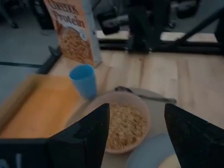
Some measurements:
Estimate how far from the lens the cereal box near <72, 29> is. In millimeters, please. Its depth is about 593 millimeters.
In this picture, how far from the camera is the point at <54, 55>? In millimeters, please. That's 729 millimeters.
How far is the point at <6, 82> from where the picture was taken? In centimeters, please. Depth: 203.2 centimeters.
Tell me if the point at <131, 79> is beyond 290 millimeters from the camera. Yep.
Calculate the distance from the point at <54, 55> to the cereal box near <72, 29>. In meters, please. About 0.194 meters apart.
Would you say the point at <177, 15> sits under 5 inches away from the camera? Nope.
